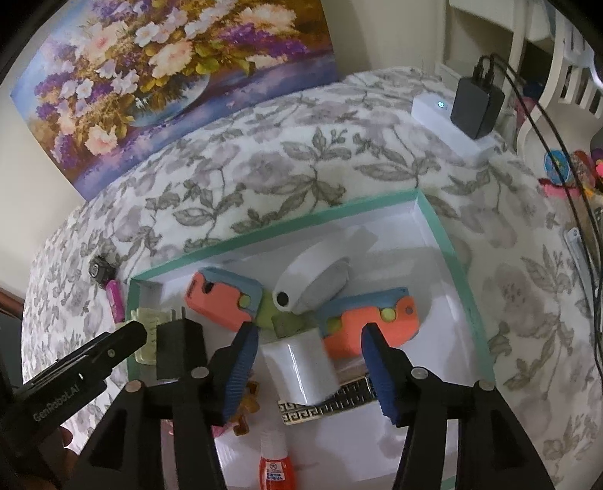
[request] Which of the spot at pixel (438,219) and the spot at pixel (277,67) is at the greater distance from the camera?
[reply] The spot at pixel (277,67).
[request] Estimate depth: the spot at pixel (479,362).
[reply] 11.9 centimeters.
[request] Is the spot at pixel (318,303) at less than 23 centimeters from the camera? Return a boolean.
[reply] True
[request] So how far away from us is the spot at pixel (362,64) in this picture?
[reply] 37.6 centimeters.
[request] Report the depth value at the spot at pixel (341,419).
[reply] 13.6 centimeters.
